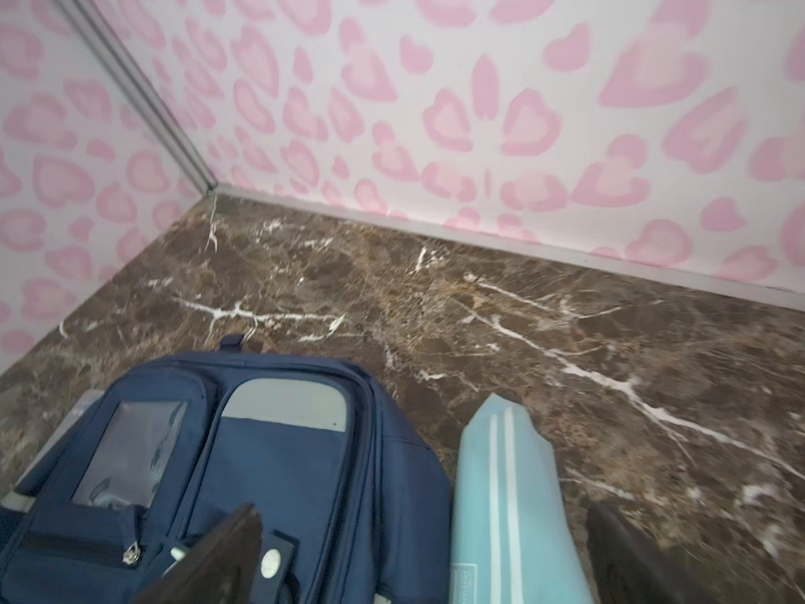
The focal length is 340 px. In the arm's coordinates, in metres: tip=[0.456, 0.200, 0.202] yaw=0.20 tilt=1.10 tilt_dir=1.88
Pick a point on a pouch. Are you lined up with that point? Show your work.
Pouch: at (507, 497)
Where the gripper would land if lowered vertically: (467, 531)
Gap right in the picture ≈ 0.028 m
Gap up in the picture ≈ 0.017 m
Picture right, in the arm's axes = (cos(yaw), sin(yaw)) = (cos(0.20), sin(0.20)) = (0.980, 0.199)
Picture up, in the arm's axes = (-sin(yaw), cos(yaw)) = (-0.199, 0.980)
Move = gap right × picture right + gap up × picture up = 0.028 × (0.980, 0.199) + 0.017 × (-0.199, 0.980) = (0.024, 0.022) m
Goal = tip + move = (0.456, 0.200) + (0.024, 0.022) = (0.480, 0.222) m
Distance to move = √(0.024² + 0.022²) = 0.033 m
Lined up (within 0.02 m)? 0.033 ≥ 0.02, so no
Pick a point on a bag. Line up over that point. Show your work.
Bag: at (265, 471)
Where the gripper would land if lowered vertically: (467, 531)
Gap right in the picture ≈ -0.147 m
Gap up in the picture ≈ 0.038 m
Picture right, in the arm's axes = (cos(yaw), sin(yaw)) = (cos(0.20), sin(0.20)) = (0.980, 0.199)
Picture up, in the arm's axes = (-sin(yaw), cos(yaw)) = (-0.199, 0.980)
Move = gap right × picture right + gap up × picture up = -0.147 × (0.980, 0.199) + 0.038 × (-0.199, 0.980) = (-0.152, 0.008) m
Goal = tip + move = (0.456, 0.200) + (-0.152, 0.008) = (0.304, 0.208) m
Distance to move = √((-0.152)² + 0.008²) = 0.152 m
Lined up before the move (within 0.02 m)? 0.152 ≥ 0.02, so no
